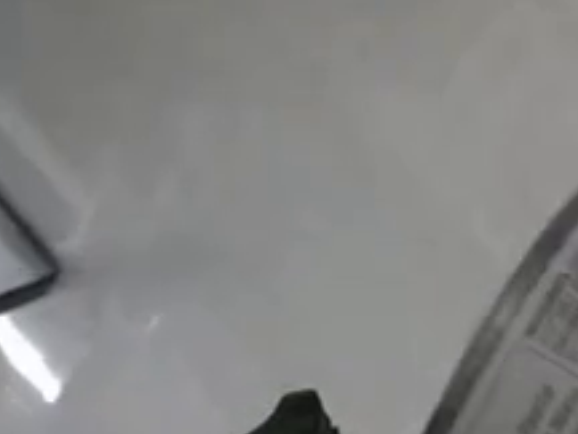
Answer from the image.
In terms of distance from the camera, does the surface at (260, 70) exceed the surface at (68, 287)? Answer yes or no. no
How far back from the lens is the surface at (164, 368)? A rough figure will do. 29cm
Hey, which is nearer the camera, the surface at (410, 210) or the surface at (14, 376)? the surface at (410, 210)
